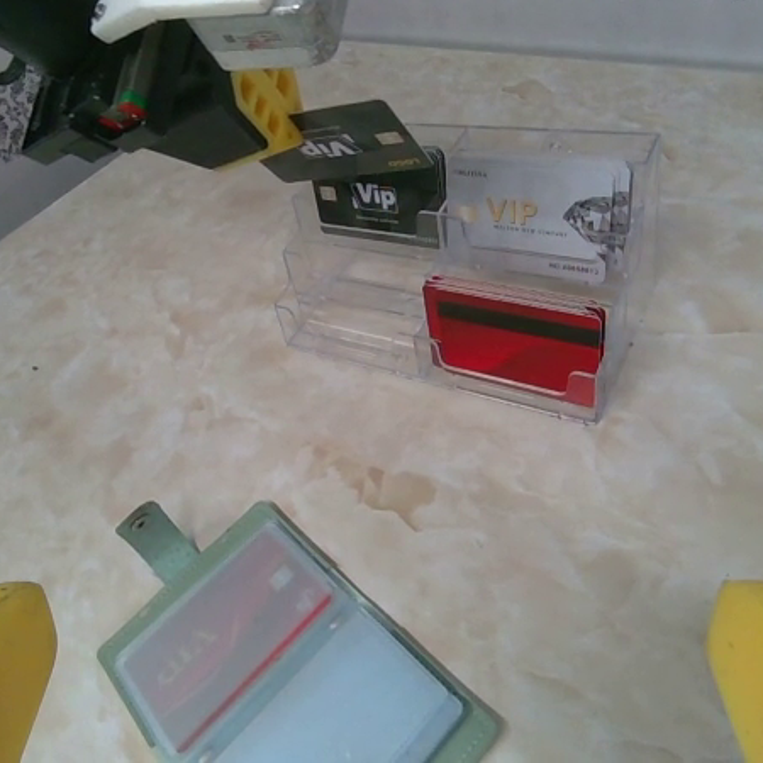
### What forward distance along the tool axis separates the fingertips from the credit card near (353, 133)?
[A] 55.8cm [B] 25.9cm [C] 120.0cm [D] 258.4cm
[B]

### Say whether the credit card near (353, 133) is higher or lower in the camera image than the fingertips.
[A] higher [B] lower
[A]

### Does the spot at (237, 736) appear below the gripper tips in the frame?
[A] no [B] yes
[B]

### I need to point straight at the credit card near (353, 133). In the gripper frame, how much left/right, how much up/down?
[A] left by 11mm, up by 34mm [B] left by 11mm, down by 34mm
[A]

